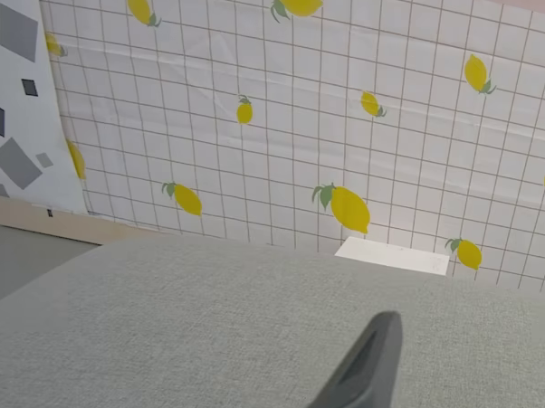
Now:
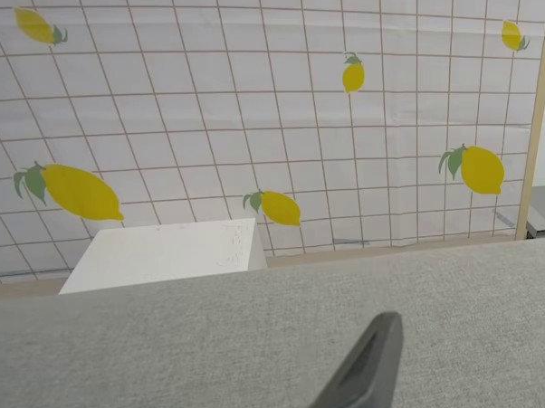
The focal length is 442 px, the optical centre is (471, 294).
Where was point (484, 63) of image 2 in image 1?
out of view
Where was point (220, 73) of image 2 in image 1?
[466, 156]
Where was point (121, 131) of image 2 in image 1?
[391, 178]
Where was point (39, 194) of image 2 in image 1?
[324, 203]
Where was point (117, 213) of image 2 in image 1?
[364, 229]
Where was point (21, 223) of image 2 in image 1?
[304, 218]
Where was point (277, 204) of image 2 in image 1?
[468, 250]
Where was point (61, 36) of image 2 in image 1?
[382, 113]
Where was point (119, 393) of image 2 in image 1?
[466, 317]
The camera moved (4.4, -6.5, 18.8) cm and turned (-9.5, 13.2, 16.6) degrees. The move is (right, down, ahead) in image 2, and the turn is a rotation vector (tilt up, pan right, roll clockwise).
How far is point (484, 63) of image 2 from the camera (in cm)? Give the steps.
Match in image 1: out of view, so can't triangulate
Depth ≈ 67.7 cm
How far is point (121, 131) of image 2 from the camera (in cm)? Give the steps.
Match in image 1: (391, 178)
Lens distortion: too large to triangulate
Depth ≈ 58.1 cm
